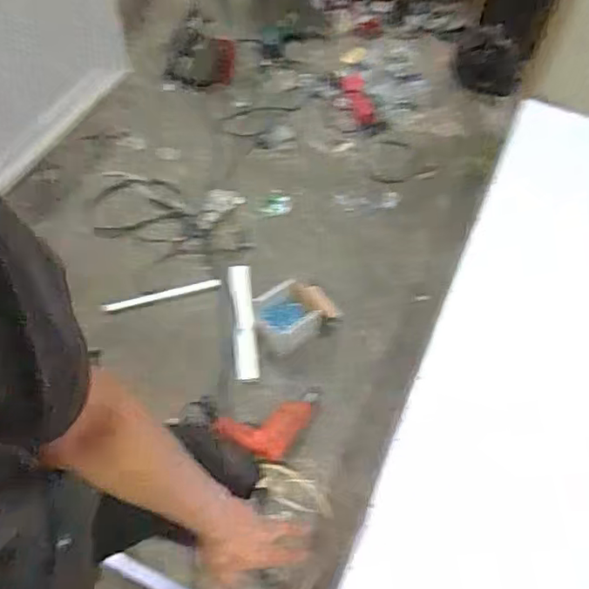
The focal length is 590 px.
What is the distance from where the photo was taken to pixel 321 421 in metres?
1.454

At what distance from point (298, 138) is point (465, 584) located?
1.449 m

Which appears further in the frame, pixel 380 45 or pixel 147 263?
pixel 380 45

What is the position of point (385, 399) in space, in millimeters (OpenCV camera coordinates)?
(224, 258, 1454)

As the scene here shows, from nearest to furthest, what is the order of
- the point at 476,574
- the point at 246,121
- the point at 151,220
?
the point at 476,574
the point at 151,220
the point at 246,121

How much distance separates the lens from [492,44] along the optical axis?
219.5cm

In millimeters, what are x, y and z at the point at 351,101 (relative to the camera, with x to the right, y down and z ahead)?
(198, -670, 2051)

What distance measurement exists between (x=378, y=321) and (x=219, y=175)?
68.6 centimetres

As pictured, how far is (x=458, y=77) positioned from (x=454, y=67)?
42mm

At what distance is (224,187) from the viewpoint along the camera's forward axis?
1829 mm

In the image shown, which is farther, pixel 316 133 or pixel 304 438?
pixel 316 133

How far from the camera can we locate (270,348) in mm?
1521

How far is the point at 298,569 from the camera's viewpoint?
126.0 centimetres

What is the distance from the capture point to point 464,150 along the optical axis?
1.948 m

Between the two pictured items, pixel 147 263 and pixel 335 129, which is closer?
pixel 147 263

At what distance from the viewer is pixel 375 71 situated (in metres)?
2.136

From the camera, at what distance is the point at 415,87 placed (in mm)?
2117

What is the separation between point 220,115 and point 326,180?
1.494 ft

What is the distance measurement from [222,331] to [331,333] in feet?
0.959

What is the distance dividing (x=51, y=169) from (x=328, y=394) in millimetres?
1168

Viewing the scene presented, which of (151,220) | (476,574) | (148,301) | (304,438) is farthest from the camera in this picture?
(151,220)

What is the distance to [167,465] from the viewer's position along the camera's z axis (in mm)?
475

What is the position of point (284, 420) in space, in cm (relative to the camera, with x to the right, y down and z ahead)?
(-2.5, 31.1, 146.0)
